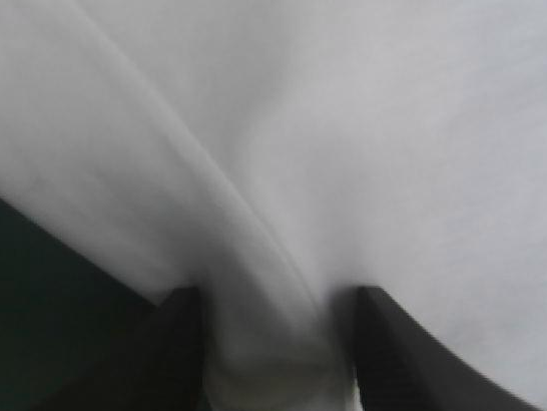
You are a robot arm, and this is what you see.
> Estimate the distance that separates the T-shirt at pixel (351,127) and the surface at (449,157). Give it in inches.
1
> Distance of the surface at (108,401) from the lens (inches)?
3
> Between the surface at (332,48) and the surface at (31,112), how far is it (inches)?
3
